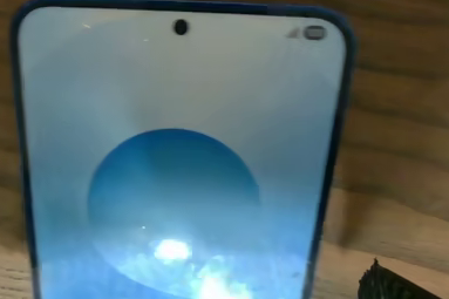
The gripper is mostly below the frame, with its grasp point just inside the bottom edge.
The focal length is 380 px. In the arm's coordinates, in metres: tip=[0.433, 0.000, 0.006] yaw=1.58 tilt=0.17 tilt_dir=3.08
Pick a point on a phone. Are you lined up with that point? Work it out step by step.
Phone: at (182, 94)
Going straight down, the gripper lands at: (172, 273)
Gap right in the picture ≈ 0.002 m
Gap up in the picture ≈ 0.048 m
Picture right, in the arm's axes = (cos(yaw), sin(yaw)) = (cos(1.58), sin(1.58)) = (-0.009, 1.000)
Picture up, in the arm's axes = (-sin(yaw), cos(yaw)) = (-1.000, -0.009)
Move = gap right * picture right + gap up * picture up = 0.002 * (-0.009, 1.000) + 0.048 * (-1.000, -0.009) = (-0.048, 0.002) m
Target = tip + move = (0.433, 0.000) + (-0.048, 0.002) = (0.385, 0.002) m
Distance to move = sqrt((-0.048)^2 + 0.002^2) = 0.048 m
Lined up (within 0.02 m)? 0.048 >= 0.02, so no
